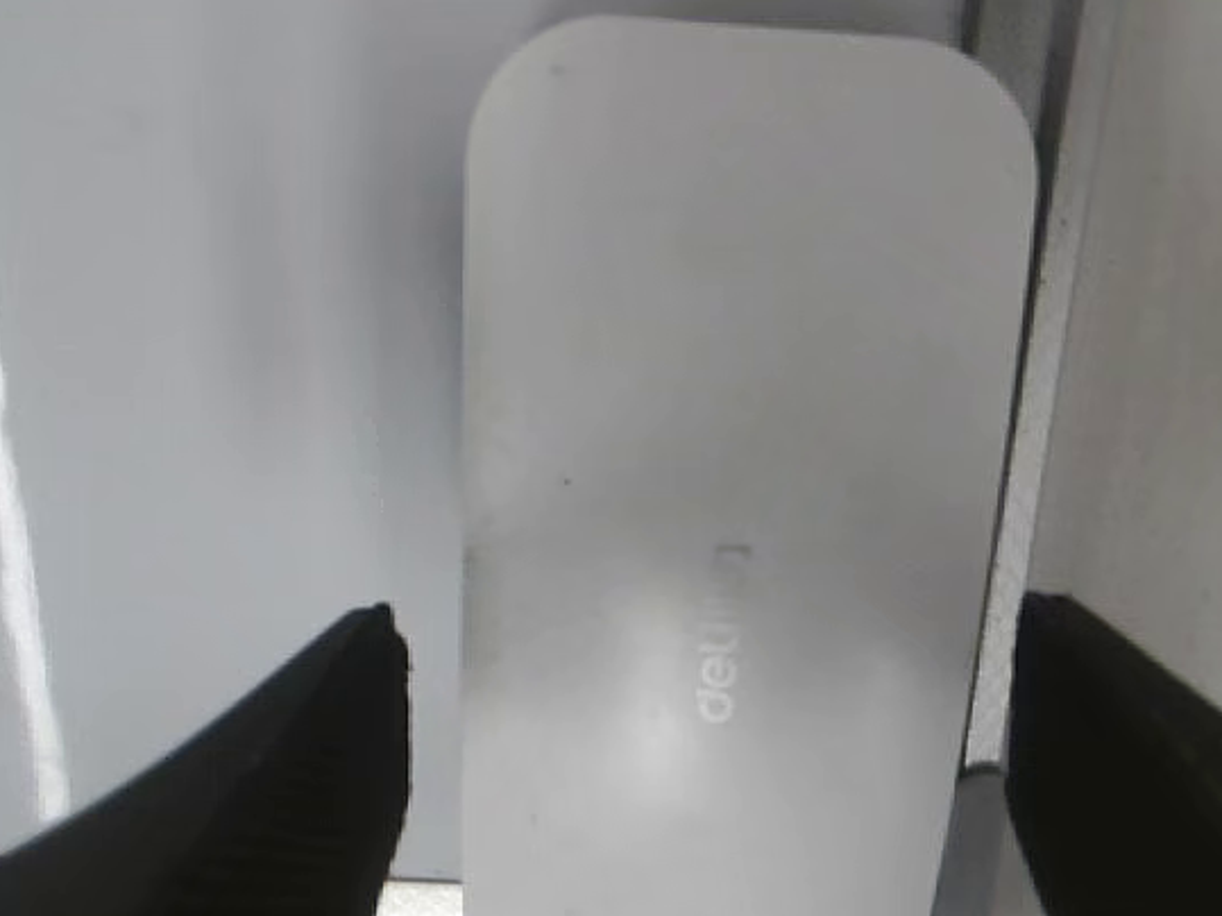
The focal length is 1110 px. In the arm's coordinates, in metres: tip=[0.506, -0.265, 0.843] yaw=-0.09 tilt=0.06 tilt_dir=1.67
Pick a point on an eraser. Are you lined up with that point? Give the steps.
Eraser: pixel (744, 397)
Where the gripper would land: (703, 635)
Gap right in the picture ≈ 0.004 m
Gap up in the picture ≈ 0.029 m
Picture right, in the arm's axes = (cos(yaw), sin(yaw)) = (cos(-0.09), sin(-0.09)) = (0.996, -0.090)
Picture up, in the arm's axes = (-sin(yaw), cos(yaw)) = (0.090, 0.996)
Move = gap right * picture right + gap up * picture up = 0.004 * (0.996, -0.090) + 0.029 * (0.090, 0.996) = (0.007, 0.029) m
New position = tip + move = (0.506, -0.265) + (0.007, 0.029) = (0.513, -0.236) m
Distance to move = sqrt(0.007^2 + 0.029^2) = 0.030 m
Lined up (within 0.02 m)? 0.030 >= 0.02, so no
